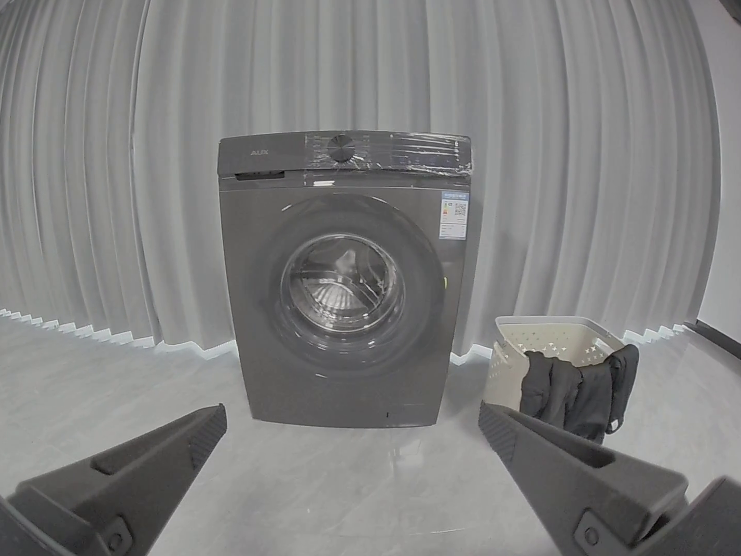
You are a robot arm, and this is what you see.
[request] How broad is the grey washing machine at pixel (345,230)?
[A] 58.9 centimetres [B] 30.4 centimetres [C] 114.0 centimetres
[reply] [A] 58.9 centimetres
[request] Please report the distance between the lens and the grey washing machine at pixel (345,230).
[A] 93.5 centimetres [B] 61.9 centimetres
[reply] [B] 61.9 centimetres
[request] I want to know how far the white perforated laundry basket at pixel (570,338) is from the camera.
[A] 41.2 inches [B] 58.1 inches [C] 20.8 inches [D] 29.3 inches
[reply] [D] 29.3 inches
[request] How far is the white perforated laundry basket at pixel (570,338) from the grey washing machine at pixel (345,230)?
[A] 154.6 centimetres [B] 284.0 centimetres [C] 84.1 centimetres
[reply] [C] 84.1 centimetres
